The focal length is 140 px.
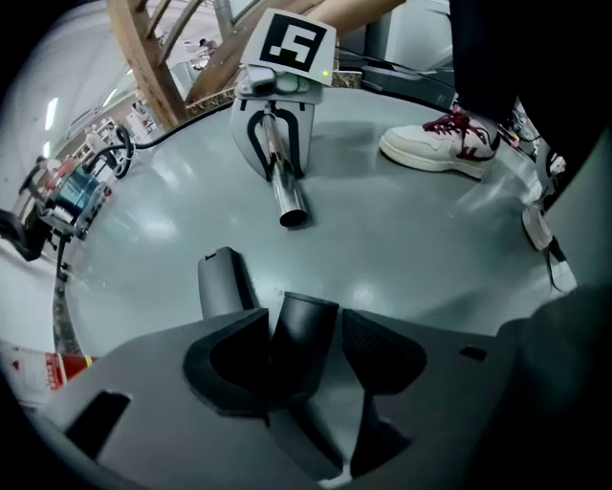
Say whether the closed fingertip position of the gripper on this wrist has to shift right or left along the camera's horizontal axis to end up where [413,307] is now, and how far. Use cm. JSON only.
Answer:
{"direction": "right", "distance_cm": 10.0}

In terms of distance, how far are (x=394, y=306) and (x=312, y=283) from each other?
0.085 meters

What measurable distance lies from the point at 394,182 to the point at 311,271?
190mm

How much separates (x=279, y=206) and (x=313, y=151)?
0.161m

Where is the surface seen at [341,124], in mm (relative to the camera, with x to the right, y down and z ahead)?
(91, -303, 306)

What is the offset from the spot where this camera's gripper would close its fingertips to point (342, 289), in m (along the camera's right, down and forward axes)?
(0.028, -0.007, 0.025)

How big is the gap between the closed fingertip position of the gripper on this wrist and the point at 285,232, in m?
0.095

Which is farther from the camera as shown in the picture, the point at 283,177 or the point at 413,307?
the point at 283,177

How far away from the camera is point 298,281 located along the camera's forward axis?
14.3 cm

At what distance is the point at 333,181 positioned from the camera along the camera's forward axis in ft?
0.672

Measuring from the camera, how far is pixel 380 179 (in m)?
0.201

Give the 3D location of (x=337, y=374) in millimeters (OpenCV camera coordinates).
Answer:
(27, 119, 100)

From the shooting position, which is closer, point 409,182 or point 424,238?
point 424,238

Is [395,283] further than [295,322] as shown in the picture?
Yes

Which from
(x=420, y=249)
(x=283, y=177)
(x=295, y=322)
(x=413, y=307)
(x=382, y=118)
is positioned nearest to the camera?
(x=295, y=322)

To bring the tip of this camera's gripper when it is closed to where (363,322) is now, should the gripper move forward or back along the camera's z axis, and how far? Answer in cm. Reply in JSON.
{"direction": "back", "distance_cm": 4.2}

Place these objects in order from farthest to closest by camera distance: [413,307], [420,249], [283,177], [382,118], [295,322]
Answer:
1. [382,118]
2. [283,177]
3. [420,249]
4. [413,307]
5. [295,322]

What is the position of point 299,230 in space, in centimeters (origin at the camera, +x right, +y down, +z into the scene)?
(-0.8, -1.4, 17.0)

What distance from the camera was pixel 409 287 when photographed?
5.03 inches

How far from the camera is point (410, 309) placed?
0.118 meters

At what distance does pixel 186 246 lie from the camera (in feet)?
0.576

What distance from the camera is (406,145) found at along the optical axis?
189 mm

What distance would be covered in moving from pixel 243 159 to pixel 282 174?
15.1 centimetres

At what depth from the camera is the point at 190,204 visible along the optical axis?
0.217m

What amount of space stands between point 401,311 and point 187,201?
0.364 m

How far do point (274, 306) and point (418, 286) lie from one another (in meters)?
0.151

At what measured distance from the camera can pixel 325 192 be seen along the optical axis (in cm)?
19.5
